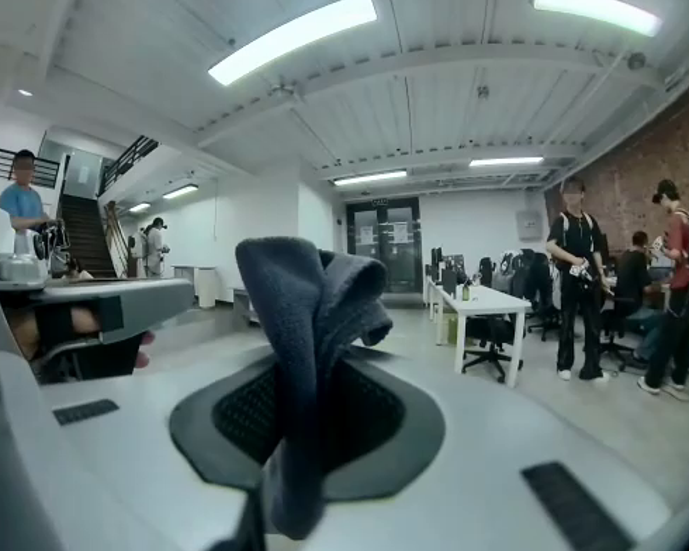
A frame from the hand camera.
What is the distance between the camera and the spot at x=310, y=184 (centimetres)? Somewhere near 340.5 cm.
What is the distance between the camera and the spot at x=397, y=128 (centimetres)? Somewhere near 244.9 cm.
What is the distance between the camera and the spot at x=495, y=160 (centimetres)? Somewhere near 257.5 cm.
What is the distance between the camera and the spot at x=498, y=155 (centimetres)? Somewhere near 277.9 cm.
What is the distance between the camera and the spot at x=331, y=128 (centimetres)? Somewhere near 239.9 cm.
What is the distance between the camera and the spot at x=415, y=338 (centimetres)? Somewhere near 318.8 cm.
